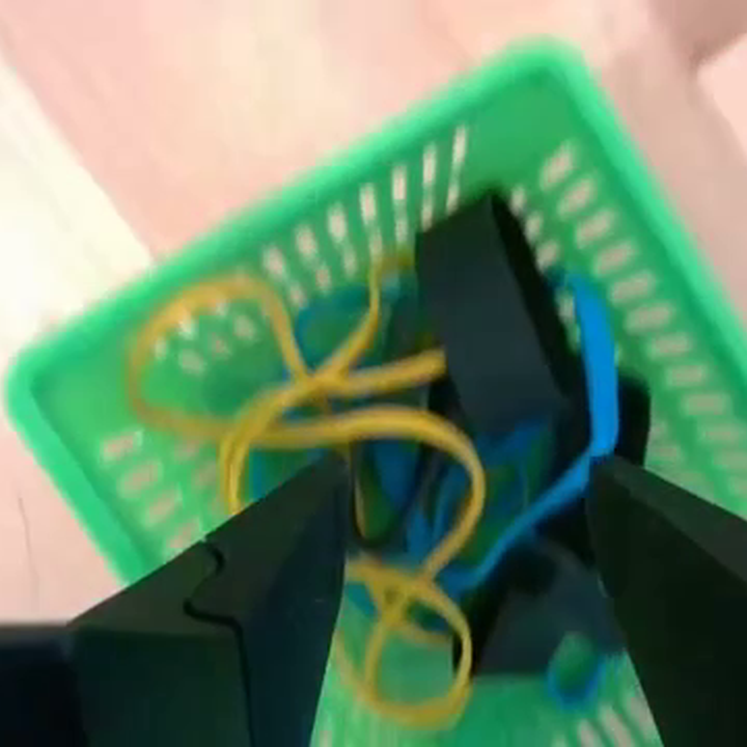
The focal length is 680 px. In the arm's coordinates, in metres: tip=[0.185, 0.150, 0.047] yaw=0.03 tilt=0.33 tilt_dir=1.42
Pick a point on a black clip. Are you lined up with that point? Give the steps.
Black clip: pixel (490, 330)
Where the gripper would land: (454, 455)
Offset right in the picture ≈ 0.006 m
Offset up in the picture ≈ 0.026 m
Picture right, in the arm's axes = (cos(yaw), sin(yaw)) = (cos(0.03), sin(0.03)) = (1.000, 0.030)
Picture up, in the arm's axes = (-sin(yaw), cos(yaw)) = (-0.030, 1.000)
Move = offset right × picture right + offset up × picture up = 0.006 × (1.000, 0.030) + 0.026 × (-0.030, 1.000) = (0.005, 0.026) m
Target = tip + move = (0.185, 0.150) + (0.005, 0.026) = (0.190, 0.176) m
Length of the move = √(0.005² + 0.026²) = 0.026 m
Lined up (within 0.02 m)? 0.026 ≥ 0.02, so no
